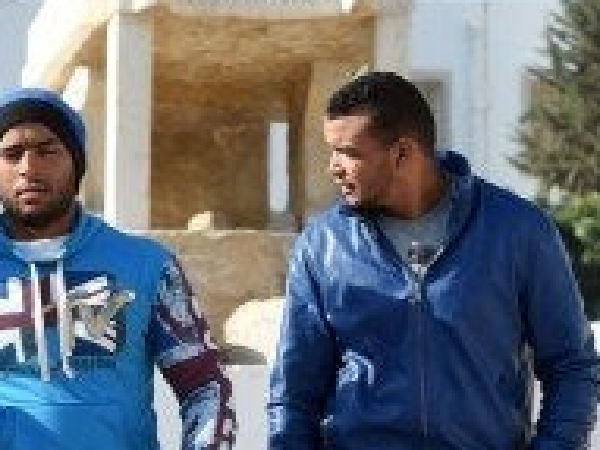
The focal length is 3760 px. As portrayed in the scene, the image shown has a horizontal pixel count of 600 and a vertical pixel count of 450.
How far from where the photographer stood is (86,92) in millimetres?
22141

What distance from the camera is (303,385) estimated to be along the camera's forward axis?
290 inches

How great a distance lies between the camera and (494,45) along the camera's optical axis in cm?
6648

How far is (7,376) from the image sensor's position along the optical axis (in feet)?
23.4

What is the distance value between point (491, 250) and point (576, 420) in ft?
1.21

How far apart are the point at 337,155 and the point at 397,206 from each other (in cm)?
15

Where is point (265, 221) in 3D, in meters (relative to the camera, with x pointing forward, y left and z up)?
(22.85, 0.21, 0.02)

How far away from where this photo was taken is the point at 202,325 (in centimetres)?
729

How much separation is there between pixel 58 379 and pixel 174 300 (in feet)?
0.98

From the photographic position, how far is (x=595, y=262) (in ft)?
204

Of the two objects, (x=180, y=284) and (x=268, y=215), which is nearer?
(x=180, y=284)

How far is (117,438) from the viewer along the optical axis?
23.3 feet

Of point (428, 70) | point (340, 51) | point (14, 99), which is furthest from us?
point (428, 70)

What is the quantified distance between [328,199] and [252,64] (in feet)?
3.04

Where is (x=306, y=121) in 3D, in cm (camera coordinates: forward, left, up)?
(2192, -4, 60)

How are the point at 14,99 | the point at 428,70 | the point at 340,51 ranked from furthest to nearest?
1. the point at 428,70
2. the point at 340,51
3. the point at 14,99

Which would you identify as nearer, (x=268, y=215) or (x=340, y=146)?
(x=340, y=146)

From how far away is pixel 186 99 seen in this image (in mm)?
22490

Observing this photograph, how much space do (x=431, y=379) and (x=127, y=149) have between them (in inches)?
551

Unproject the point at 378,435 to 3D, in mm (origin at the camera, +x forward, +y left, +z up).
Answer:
(7264, -152, -407)

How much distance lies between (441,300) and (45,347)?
0.77 m

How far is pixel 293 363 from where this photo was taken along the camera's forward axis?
7375mm
